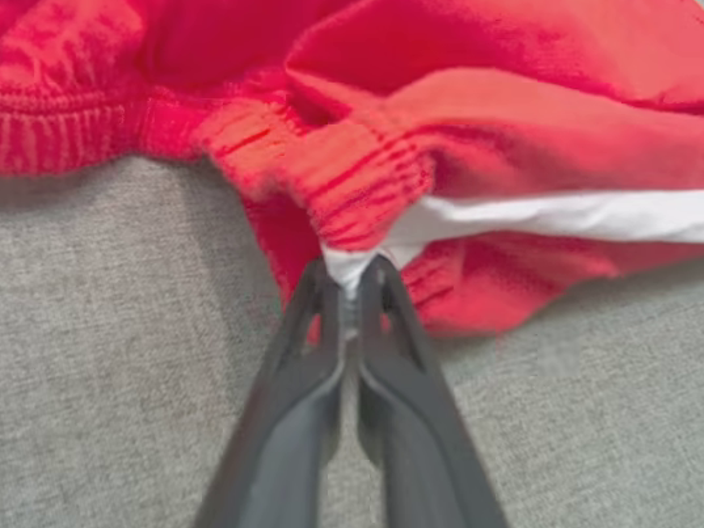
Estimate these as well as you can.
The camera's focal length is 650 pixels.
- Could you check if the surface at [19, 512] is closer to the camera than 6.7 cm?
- nope
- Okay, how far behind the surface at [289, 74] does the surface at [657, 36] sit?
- 9.1 cm
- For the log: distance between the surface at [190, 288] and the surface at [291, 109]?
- 4.7 cm
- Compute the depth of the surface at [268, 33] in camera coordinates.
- 14.1 cm
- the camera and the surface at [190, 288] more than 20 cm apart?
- nope
